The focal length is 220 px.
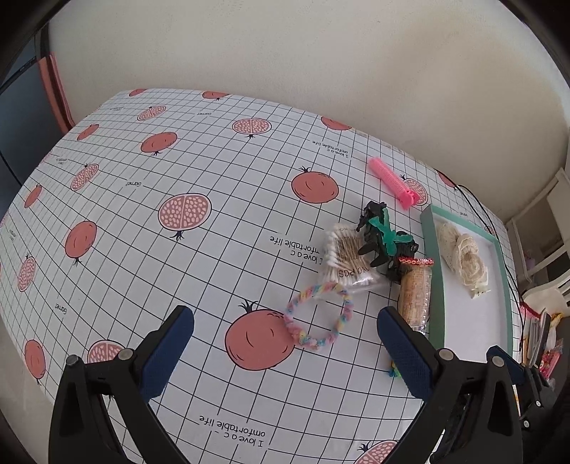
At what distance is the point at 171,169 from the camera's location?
288 millimetres

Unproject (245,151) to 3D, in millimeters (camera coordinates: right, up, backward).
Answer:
(-60, 149, -323)

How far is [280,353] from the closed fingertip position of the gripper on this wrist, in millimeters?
98

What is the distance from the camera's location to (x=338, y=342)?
20.9cm

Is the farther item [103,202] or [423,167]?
[423,167]

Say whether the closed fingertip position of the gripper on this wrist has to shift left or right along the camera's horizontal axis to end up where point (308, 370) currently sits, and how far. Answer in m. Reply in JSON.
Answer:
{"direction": "right", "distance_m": 0.025}

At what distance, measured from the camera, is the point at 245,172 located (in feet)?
0.984

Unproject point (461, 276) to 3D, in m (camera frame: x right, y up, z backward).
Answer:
(0.252, -0.045, -0.231)

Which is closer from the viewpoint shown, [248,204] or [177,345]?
[177,345]

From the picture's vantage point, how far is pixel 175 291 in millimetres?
210

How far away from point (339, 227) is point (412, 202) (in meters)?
0.156

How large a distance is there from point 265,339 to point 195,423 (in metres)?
0.120

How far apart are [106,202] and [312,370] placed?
0.359 m

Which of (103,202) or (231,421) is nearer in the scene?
(231,421)

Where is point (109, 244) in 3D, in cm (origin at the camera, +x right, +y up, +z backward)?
(-22.7, 0.0, -21.9)

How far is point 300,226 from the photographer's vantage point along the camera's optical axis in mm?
269

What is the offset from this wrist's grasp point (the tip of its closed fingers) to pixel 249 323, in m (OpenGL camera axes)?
(-0.033, -0.043, -0.076)

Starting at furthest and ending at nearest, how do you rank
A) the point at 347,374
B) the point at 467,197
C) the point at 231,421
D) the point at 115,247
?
the point at 467,197, the point at 115,247, the point at 347,374, the point at 231,421

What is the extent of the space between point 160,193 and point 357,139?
0.370m

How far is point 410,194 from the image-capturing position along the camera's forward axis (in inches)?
11.72

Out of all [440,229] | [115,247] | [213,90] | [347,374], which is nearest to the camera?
[347,374]

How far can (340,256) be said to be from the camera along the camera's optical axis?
22.1 cm

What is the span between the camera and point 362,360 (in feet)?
0.659

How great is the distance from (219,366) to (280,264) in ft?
0.417

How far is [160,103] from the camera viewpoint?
390 millimetres

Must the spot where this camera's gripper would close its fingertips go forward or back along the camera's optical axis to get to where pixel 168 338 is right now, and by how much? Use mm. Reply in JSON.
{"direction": "back", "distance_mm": 56}

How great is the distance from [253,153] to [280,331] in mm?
262
